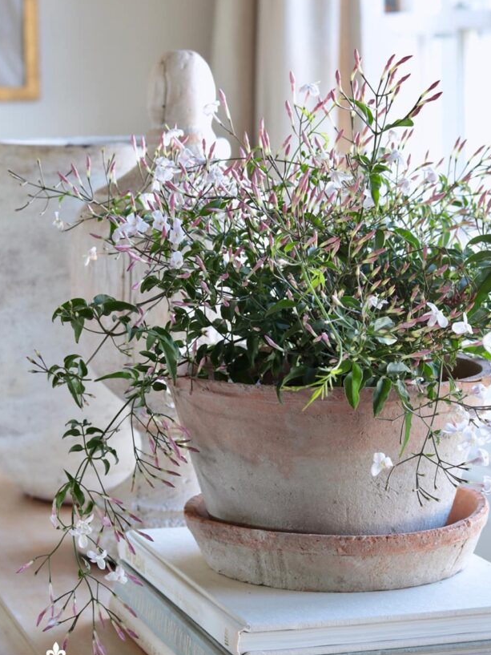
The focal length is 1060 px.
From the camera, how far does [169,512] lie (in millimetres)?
1009

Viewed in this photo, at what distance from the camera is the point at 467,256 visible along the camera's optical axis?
26.4 inches

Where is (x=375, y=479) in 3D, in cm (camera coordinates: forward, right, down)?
(65, 8, 9)

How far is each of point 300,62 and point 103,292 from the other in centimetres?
136

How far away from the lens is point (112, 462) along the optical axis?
3.81ft

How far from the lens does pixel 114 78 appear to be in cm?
252

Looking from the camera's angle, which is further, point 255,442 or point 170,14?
point 170,14

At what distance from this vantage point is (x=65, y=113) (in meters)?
2.49

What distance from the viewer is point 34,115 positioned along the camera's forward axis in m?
2.47

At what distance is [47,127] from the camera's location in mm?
2484

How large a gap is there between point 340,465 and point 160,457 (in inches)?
14.9

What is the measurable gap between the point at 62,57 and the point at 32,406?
1532mm

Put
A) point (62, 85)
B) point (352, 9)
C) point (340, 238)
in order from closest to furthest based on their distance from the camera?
point (340, 238)
point (352, 9)
point (62, 85)

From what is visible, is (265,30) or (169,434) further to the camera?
(265,30)

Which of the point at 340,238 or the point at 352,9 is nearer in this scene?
the point at 340,238

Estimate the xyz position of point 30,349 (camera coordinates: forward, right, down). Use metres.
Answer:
(1.14, -0.23, 0.02)

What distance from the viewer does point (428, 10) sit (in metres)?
2.12

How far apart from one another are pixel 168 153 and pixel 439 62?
160 cm

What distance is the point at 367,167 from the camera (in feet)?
2.10

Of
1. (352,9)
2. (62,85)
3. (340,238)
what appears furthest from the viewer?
(62,85)

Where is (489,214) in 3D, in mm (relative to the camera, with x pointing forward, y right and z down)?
(736, 170, -78)

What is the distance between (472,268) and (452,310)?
3 cm

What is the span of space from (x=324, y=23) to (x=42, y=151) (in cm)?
118
